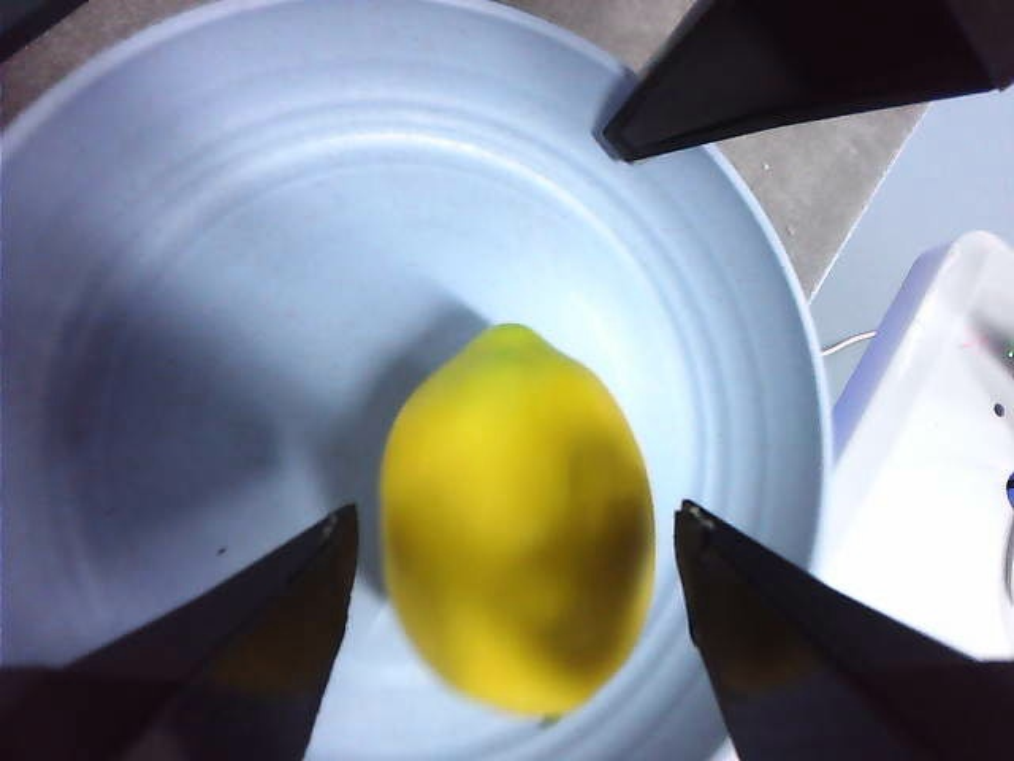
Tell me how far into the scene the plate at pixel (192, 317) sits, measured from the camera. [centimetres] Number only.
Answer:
18.9
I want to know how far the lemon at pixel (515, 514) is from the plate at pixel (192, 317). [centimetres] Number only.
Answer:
10.9
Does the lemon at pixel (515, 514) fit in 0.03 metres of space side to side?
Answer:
No.
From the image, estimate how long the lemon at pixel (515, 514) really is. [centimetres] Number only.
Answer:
8.3
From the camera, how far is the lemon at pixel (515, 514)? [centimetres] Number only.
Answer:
13.4
